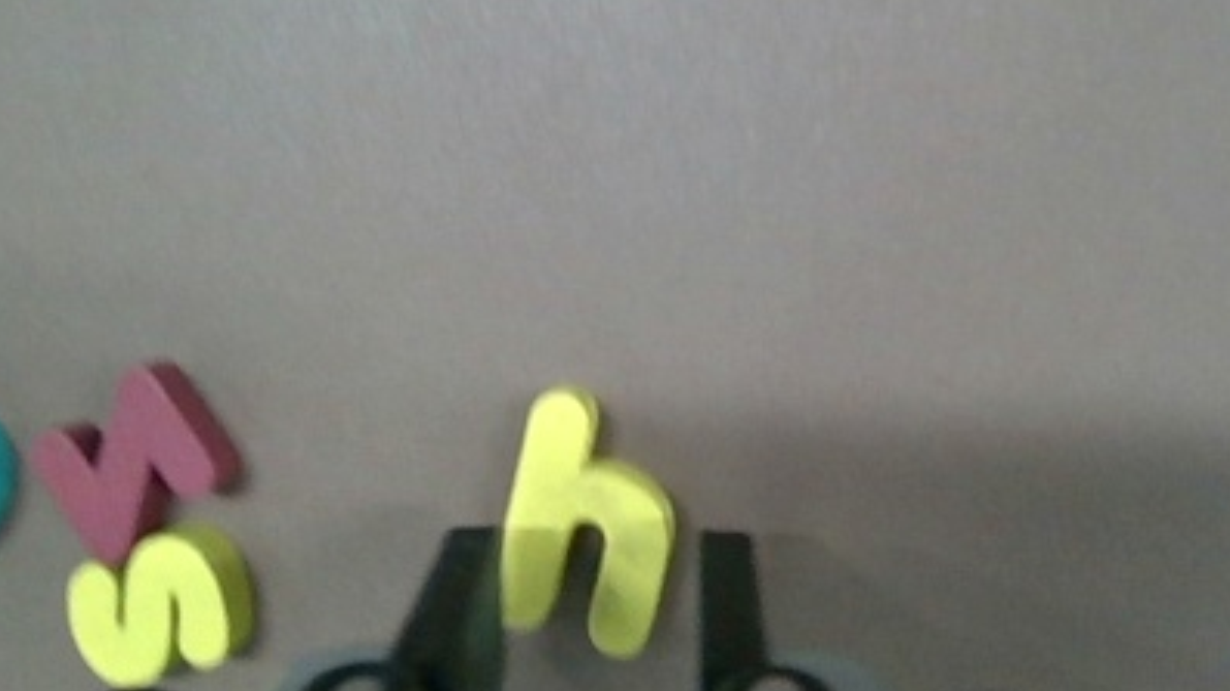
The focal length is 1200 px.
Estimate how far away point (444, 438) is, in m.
0.18
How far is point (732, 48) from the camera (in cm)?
17.4
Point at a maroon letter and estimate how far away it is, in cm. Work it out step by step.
Pixel: (137, 453)
Opposite edges: (60, 511), (208, 410)
Span in pixels = sqrt((208 - 60)^2 + (511 - 410)^2) = 179 px
True span: about 2.7 cm
Depth = focal length * true span / span in pixels = 1200 * 2.7 / 179 = 18.1 cm
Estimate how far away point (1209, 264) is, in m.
0.17
